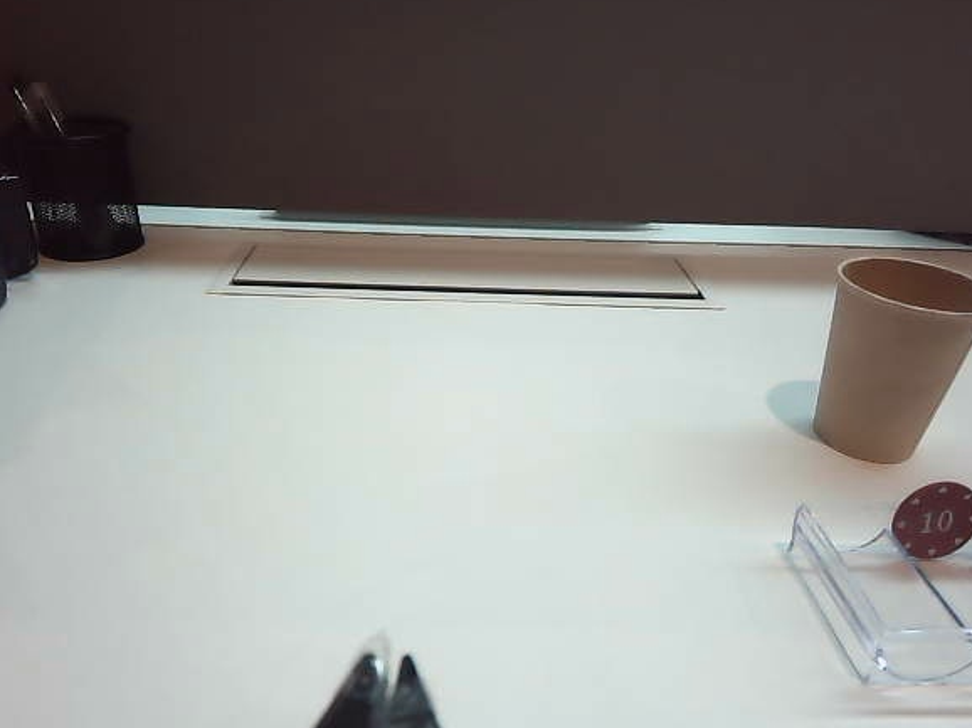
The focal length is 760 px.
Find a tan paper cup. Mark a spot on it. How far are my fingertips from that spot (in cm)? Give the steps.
Where the fingertips would meet: pixel (383, 686), depth ~ 9.5 cm
Tan paper cup: pixel (905, 315), depth ~ 36.2 cm
Forward = object depth - fingertip depth = 36.2 - 9.5 = 26.7 cm
Right of the fingertips ~ 22.0 cm
Down from the fingertips ~ -6.9 cm
Straight-line distance = sqrt(forward**2 + right**2 + down**2) = sqrt(26.7**2 + 22.0**2 + (-6.9)**2) = 35.3 cm
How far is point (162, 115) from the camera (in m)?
0.641
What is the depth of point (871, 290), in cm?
42.4
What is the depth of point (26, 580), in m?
0.314
